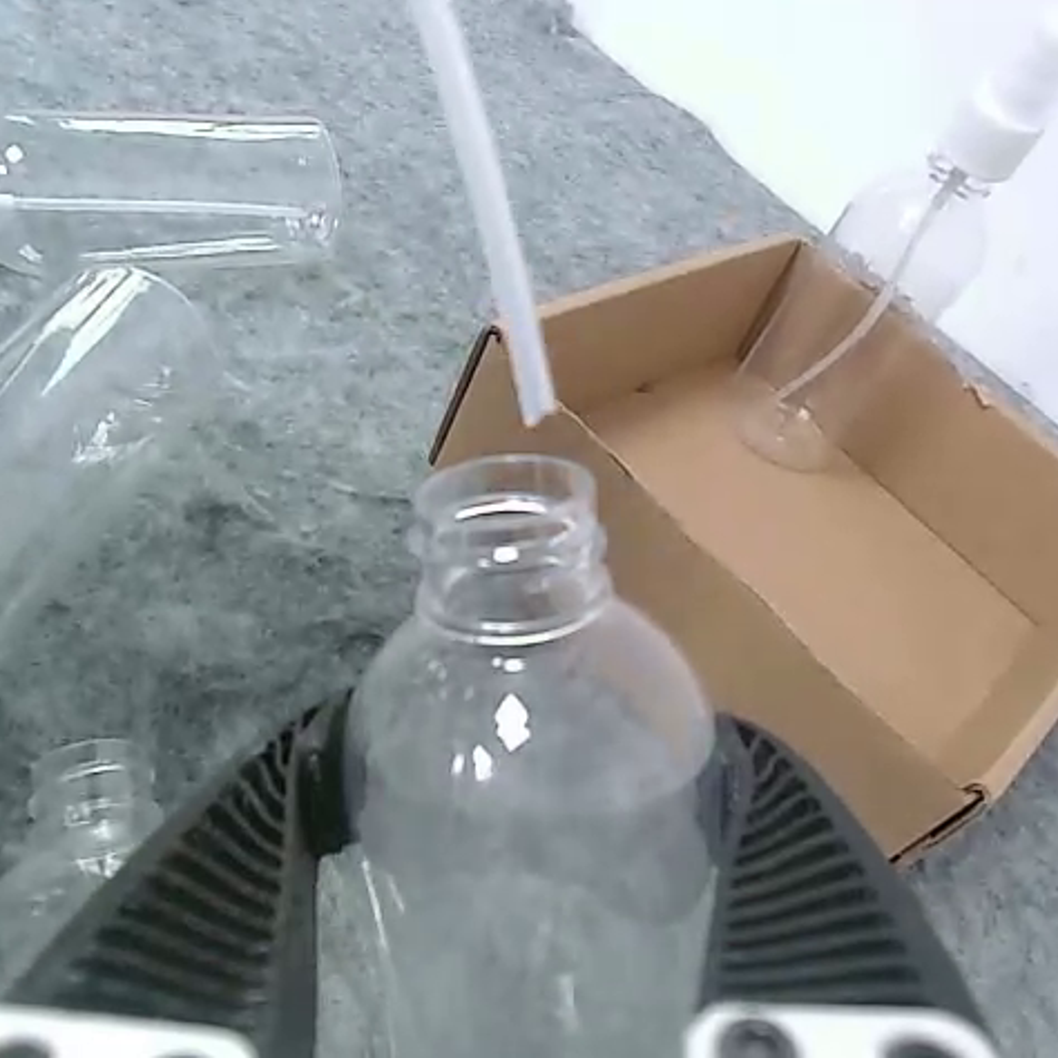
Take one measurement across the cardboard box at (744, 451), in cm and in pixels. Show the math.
True span ≈ 15.5 cm
Edge pixels: (568, 299), (1056, 720)
Apparent span = sqrt((1056 - 568)^2 + (720 - 299)^2) = 645 px
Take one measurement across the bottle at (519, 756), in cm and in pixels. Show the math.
True span ≈ 4.1 cm
Edge pixels: (349, 756), (708, 756)
Apparent span = 708 - 349 = 359 px
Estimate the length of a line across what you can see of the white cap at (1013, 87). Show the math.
True span ≈ 1.9 cm
Edge pixels: (991, 71), (1051, 114)
Apparent span = sqrt((1051 - 991)^2 + (114 - 71)^2) = 74 px
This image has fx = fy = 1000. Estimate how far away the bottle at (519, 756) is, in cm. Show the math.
Depth = focal length * true span / apparent span = 1000 * 4.1 / 359 = 11.4 cm
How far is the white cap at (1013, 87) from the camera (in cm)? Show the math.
Depth = focal length * true span / apparent span = 1000 * 1.9 / 74 = 25.7 cm
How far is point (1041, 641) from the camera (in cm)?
30.8
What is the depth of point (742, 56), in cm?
49.5
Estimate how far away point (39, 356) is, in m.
0.260
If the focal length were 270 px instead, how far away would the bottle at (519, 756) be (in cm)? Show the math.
Depth = focal length * true span / apparent span = 270 * 4.1 / 359 = 3.1 cm
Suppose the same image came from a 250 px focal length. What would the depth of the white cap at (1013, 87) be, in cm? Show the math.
Depth = focal length * true span / apparent span = 250 * 1.9 / 74 = 6.4 cm
